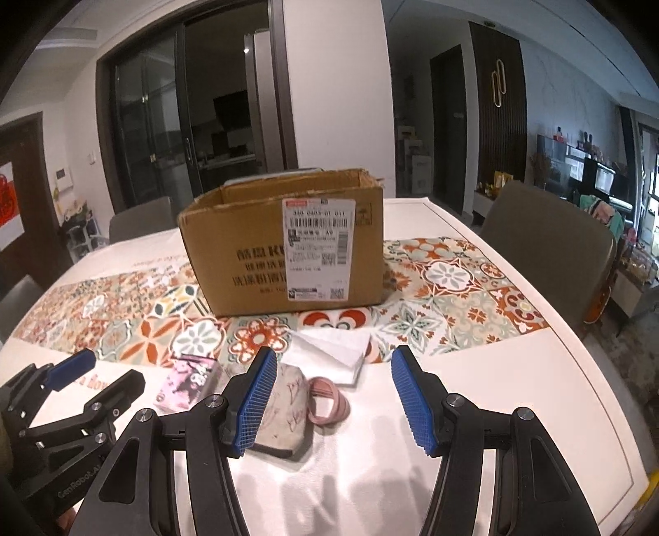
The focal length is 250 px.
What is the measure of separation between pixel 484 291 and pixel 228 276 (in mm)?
350

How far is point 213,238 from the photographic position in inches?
10.15

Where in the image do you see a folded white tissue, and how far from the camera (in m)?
(333, 348), 0.240 m

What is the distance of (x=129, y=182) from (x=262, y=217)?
81.49 inches

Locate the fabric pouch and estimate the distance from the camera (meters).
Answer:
(286, 406), 0.178 meters

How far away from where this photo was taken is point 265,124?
1392 mm

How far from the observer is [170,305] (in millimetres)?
362

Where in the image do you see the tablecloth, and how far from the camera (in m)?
(453, 280), 0.356 m

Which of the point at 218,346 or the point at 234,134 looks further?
the point at 234,134

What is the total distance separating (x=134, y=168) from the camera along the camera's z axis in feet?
4.492

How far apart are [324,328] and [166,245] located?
59.2 cm

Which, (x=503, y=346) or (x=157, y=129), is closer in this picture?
(x=503, y=346)

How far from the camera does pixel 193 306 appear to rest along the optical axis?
354mm

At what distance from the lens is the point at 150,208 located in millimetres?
753

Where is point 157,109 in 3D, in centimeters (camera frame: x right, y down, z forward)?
(-125.0, -124.4, 115.0)

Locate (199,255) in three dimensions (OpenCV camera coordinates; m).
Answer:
(-0.157, -0.033, 0.268)

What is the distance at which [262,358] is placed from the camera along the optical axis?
0.106 meters

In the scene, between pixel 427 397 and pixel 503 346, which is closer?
pixel 427 397

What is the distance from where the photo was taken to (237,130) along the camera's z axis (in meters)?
3.021

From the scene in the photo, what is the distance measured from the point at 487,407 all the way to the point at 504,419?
161 millimetres

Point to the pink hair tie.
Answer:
(329,398)
